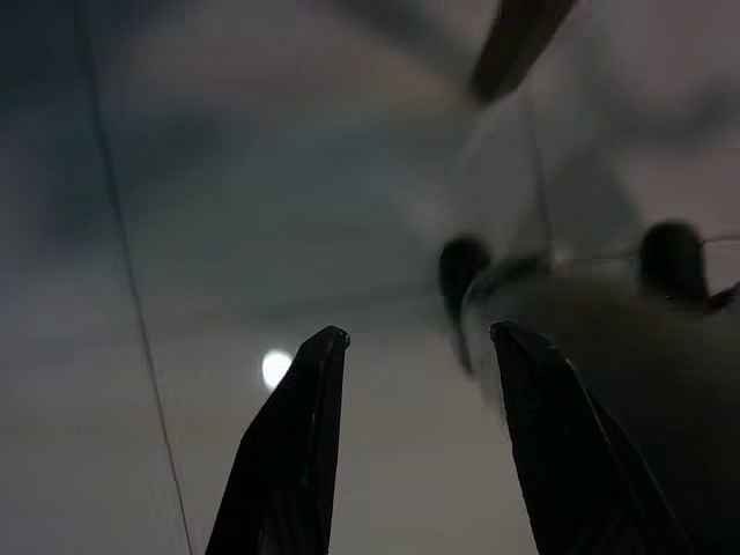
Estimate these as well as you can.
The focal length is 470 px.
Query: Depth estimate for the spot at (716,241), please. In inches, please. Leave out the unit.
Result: 25.3
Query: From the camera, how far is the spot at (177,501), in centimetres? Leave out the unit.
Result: 66.7
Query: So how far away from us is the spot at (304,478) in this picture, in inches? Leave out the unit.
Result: 2.7
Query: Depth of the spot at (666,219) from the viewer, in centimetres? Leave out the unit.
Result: 63.1
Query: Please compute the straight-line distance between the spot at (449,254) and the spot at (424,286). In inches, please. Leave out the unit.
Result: 2.0
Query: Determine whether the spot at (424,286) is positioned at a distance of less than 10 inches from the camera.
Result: no
